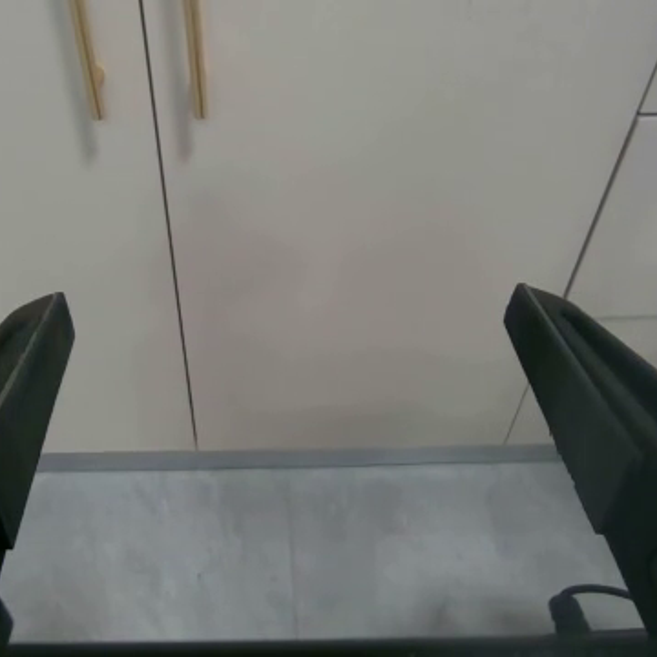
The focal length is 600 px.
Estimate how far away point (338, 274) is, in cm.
58.9
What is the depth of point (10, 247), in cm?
55.9
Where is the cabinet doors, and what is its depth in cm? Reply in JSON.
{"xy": [398, 201], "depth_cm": 53.8}
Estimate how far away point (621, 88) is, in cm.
47.7
